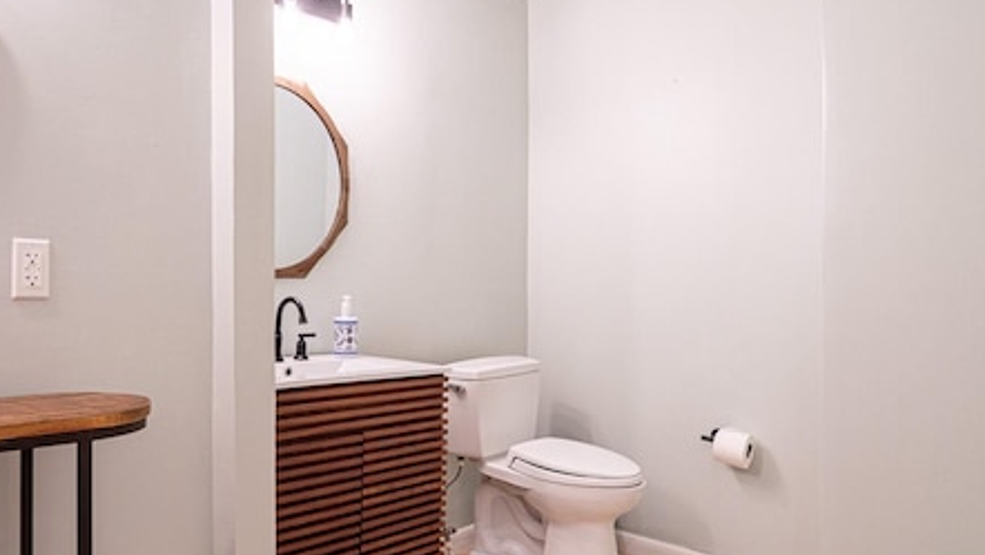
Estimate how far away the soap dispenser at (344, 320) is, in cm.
277.1
